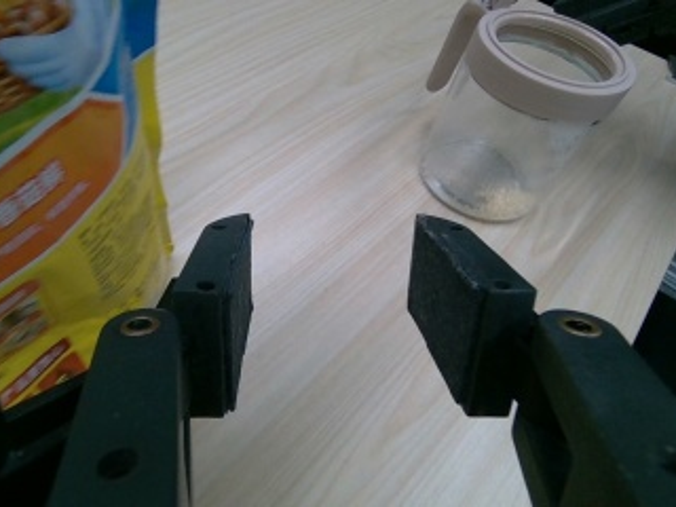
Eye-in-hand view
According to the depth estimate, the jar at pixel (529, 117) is 23.1 centimeters from the camera.
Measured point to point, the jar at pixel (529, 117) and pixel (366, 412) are 16.1 centimeters apart.
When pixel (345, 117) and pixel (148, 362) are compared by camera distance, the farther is pixel (345, 117).
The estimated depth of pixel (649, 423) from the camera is 5.7 centimeters.
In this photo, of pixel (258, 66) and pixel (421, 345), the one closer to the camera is pixel (421, 345).
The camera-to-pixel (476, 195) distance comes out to 27.3 centimeters.
